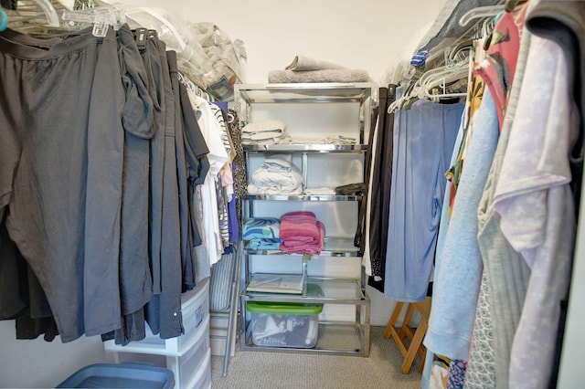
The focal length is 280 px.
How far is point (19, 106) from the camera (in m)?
0.748
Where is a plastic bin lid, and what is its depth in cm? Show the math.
Location: (289, 305)
Opposite edges: (248, 310), (322, 304)
Size in pixels = sqrt((322 - 248)**2 + (310 - 304)**2) = 74 px
True size ~ 41.9 cm
Depth = focal length * true size / size in pixels = 280 * 41.9 / 74 = 158.5 cm
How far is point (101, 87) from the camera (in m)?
0.793
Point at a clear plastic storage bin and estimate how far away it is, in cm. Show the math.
Location: (284, 323)
Opposite edges: (250, 321), (318, 326)
Size in pixels = sqrt((318 - 250)**2 + (326 - 321)**2) = 68 px
True size ~ 39.5 cm
Depth = focal length * true size / size in pixels = 280 * 39.5 / 68 = 162.6 cm
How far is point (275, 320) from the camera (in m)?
1.671
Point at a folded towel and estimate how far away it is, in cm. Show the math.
Location: (318, 76)
Opposite edges: (268, 77), (368, 75)
Size in pixels = sqrt((368 - 268)**2 + (77 - 75)**2) = 100 px
True size ~ 52.3 cm
Depth = focal length * true size / size in pixels = 280 * 52.3 / 100 = 146.4 cm
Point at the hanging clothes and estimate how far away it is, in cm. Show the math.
Location: (417, 194)
Opposite edges: (402, 300), (430, 101)
Size in pixels = sqrt((430 - 402)**2 + (300 - 101)**2) = 201 px
True size ~ 83.7 cm
Depth = focal length * true size / size in pixels = 280 * 83.7 / 201 = 116.6 cm
